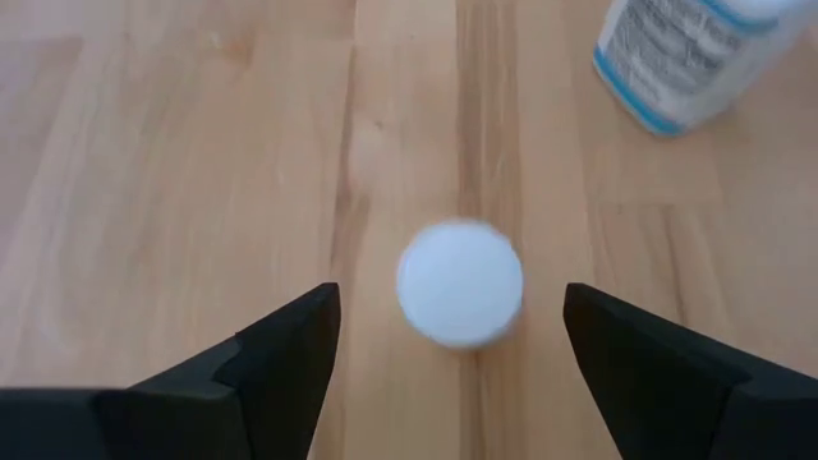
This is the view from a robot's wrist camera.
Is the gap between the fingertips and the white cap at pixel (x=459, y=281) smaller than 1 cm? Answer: No.
